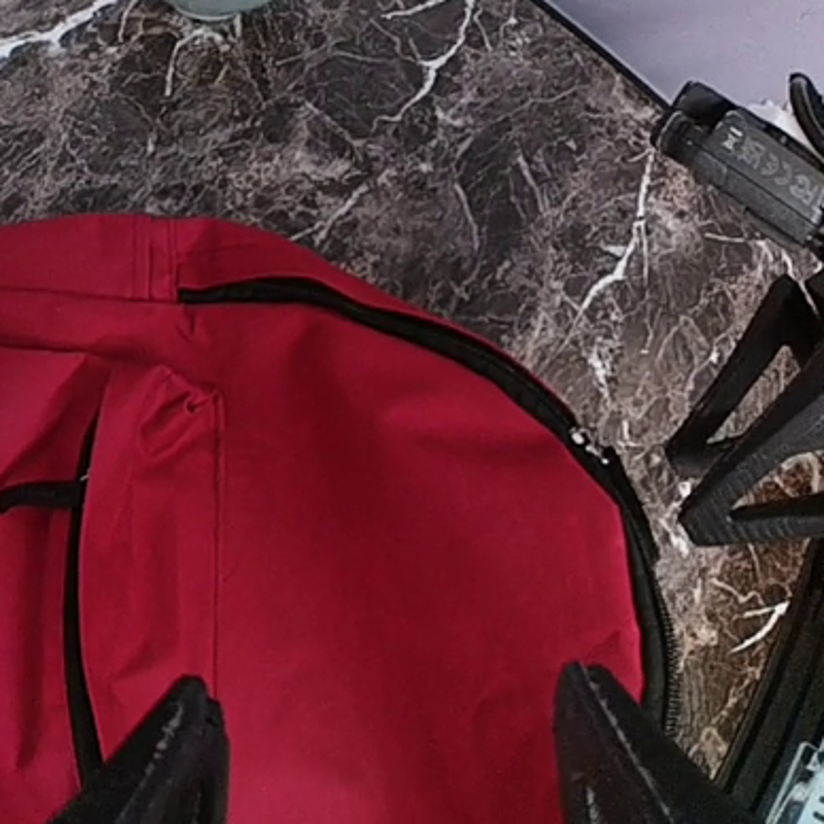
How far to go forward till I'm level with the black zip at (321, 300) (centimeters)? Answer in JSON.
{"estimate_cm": 18.8}
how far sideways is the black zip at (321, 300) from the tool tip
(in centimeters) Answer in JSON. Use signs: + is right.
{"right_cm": -2.4}
